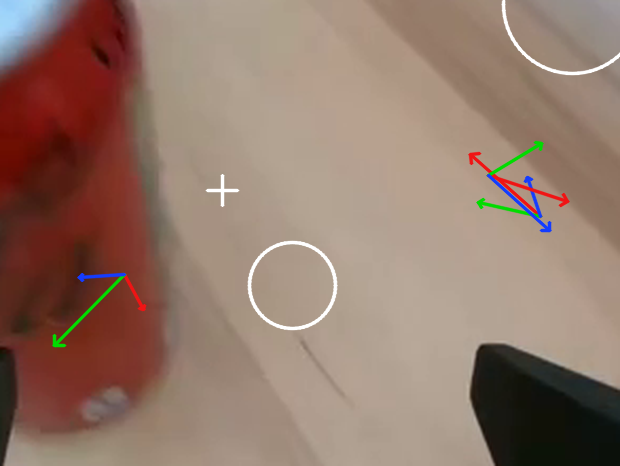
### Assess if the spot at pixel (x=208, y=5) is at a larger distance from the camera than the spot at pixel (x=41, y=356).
Yes.

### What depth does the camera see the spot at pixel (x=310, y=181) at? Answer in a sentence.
It's roughly 0.224 m from the lens.

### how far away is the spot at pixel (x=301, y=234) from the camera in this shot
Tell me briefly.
Maybe 0.214 m.

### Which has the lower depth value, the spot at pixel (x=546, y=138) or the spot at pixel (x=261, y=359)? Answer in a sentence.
I'd say the spot at pixel (x=261, y=359).

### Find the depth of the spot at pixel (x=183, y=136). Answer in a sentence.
That's 0.229 m.

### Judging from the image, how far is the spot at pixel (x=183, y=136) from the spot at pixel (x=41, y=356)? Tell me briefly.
Around 0.114 m, point to point.

